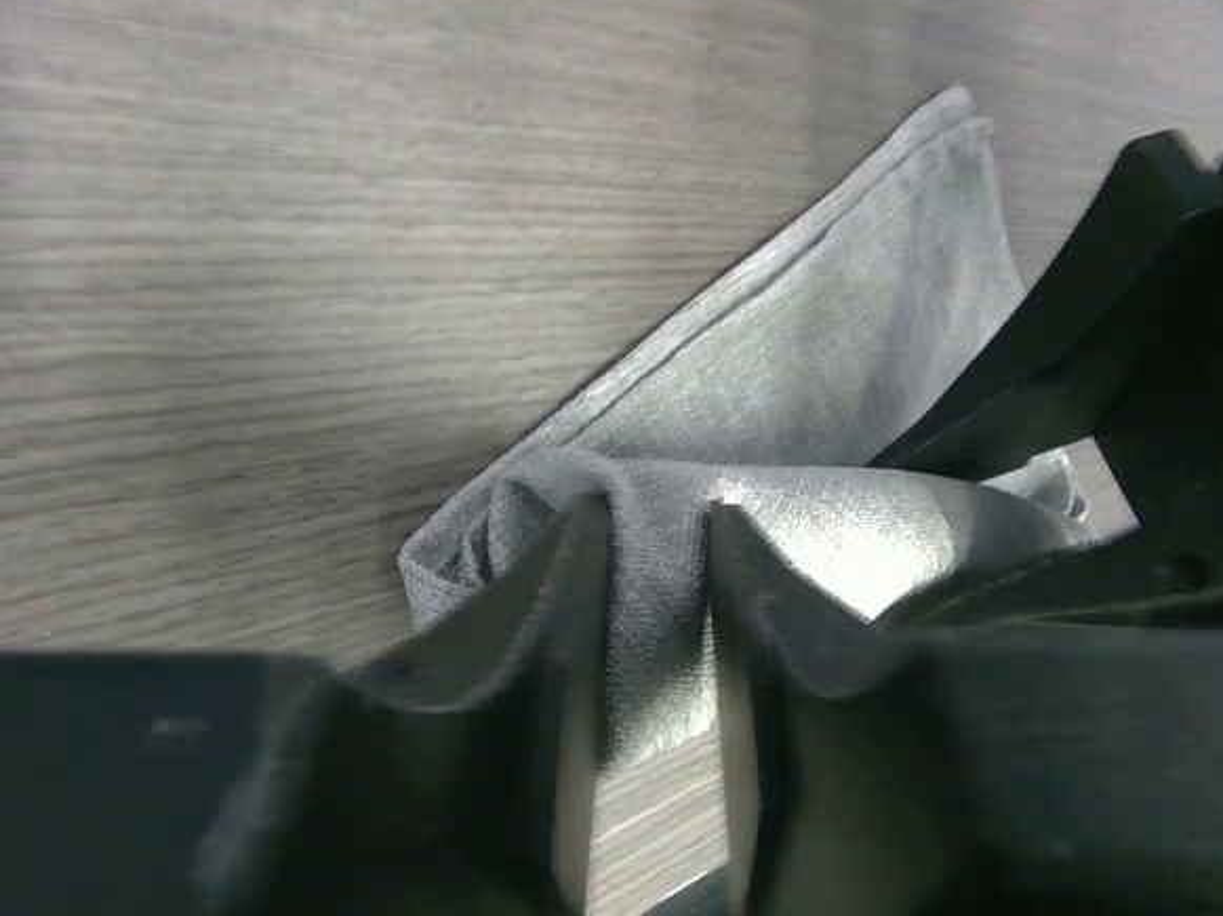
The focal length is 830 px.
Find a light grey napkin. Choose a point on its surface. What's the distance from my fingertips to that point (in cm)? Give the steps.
Where the fingertips would meet: pixel (656, 516), depth ≈ 14.9 cm
Light grey napkin: pixel (760, 401), depth ≈ 21.1 cm
Forward = object depth − fingertip depth = 21.1 − 14.9 = 6.2 cm
Right of the fingertips ≈ 2.5 cm
Down from the fingertips ≈ -2.2 cm
Distance = √(forward² + right² + down²) = √(6.2² + 2.5² + (-2.2)²) = 7.0 cm
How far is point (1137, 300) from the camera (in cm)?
16.7
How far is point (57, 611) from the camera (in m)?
0.12
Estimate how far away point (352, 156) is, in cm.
13.8
